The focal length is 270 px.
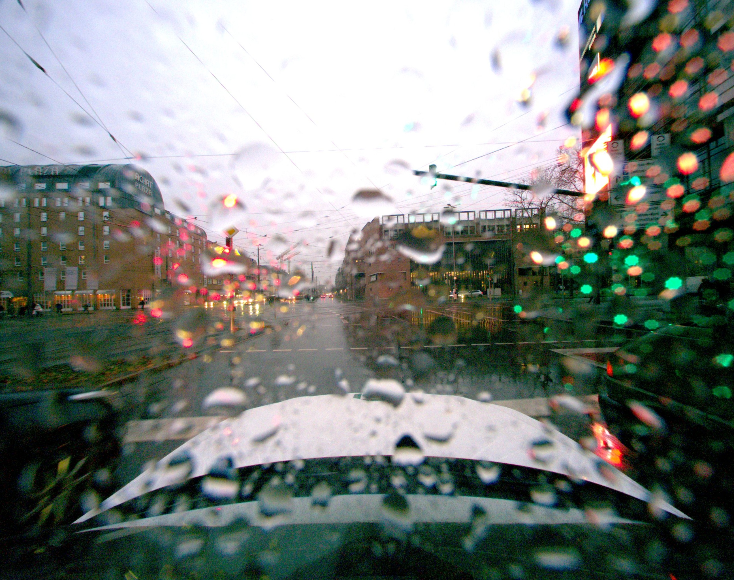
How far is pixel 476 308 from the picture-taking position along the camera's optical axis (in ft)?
132

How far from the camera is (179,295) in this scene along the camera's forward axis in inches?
2710

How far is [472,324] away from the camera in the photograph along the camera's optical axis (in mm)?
40175

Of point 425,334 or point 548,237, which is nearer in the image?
point 425,334

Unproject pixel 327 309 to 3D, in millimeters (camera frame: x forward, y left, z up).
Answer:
(57553, 9421, -4378)

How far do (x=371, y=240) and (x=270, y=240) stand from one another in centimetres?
6317

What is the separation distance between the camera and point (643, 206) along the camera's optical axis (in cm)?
1140

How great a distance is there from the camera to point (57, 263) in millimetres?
51920

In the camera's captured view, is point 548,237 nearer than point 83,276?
Yes

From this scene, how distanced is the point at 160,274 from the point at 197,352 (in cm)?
6819

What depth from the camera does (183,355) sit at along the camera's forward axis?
6873 millimetres

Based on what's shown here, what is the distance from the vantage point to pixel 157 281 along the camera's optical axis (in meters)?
59.6

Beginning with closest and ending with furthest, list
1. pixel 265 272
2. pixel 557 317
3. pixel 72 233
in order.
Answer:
1. pixel 265 272
2. pixel 557 317
3. pixel 72 233

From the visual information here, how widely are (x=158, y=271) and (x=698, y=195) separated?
75.1 metres

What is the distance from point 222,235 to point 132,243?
58.9m

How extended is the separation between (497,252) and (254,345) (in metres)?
44.9

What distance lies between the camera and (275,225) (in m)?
10.8

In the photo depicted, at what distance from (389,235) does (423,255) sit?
950 centimetres

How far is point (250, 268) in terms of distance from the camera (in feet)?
34.5

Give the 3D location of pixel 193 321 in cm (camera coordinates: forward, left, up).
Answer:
(1920, 1251, -231)

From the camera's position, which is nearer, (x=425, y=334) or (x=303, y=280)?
(x=425, y=334)

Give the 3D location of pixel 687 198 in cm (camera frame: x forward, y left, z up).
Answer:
(1066, -1223, 342)

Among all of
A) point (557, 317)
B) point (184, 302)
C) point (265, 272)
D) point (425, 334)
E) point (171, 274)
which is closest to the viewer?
point (425, 334)
